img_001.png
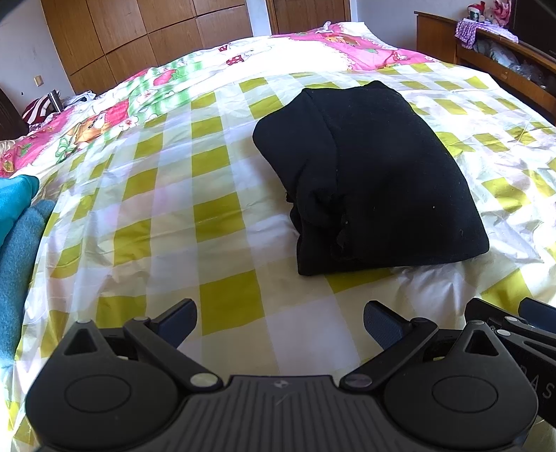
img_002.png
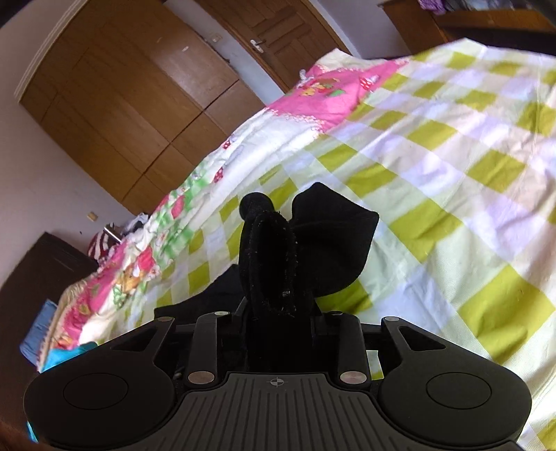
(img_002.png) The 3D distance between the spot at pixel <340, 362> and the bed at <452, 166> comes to 26 centimeters.
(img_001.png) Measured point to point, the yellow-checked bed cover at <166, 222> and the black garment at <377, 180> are 23 centimeters apart.
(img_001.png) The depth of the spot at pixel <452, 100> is 39 centimeters.
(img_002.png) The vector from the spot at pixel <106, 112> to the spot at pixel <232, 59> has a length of 132 centimeters.
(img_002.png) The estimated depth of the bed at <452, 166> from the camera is 22 centimeters.
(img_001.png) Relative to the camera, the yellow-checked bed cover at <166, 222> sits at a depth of 29 centimeters.
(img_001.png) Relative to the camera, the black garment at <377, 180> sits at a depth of 19 centimeters.
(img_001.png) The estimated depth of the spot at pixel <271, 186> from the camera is 30 centimeters.
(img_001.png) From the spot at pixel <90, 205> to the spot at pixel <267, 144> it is 29 centimeters.
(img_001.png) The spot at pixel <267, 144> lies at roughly 25 centimeters from the camera.
